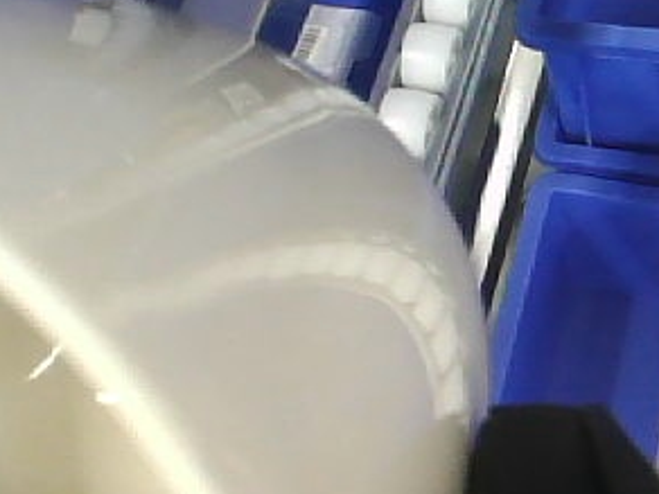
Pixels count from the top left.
The camera is separated from the spot at pixel 450,477 by 10.3 centimeters.
Along the camera's viewing axis, the spot at pixel 348,102 is 13.2 centimeters out.
The segment joining the spot at pixel 450,477 and the spot at pixel 39,314 has a length of 4.7 centimeters.
